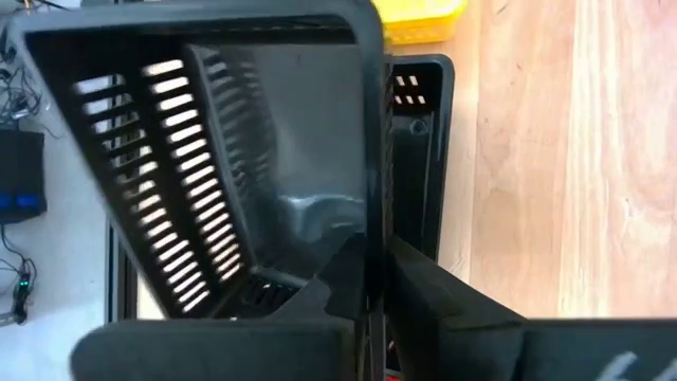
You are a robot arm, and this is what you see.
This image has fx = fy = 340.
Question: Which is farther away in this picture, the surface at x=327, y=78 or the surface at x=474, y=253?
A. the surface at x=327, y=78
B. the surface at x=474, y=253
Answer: B

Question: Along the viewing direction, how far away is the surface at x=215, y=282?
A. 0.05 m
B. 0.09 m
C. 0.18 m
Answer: C

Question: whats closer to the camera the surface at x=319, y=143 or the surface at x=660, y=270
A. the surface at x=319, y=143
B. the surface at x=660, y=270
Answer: A

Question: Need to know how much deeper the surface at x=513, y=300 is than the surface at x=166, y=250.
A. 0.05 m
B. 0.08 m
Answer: A

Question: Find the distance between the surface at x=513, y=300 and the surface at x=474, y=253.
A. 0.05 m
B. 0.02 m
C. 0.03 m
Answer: C

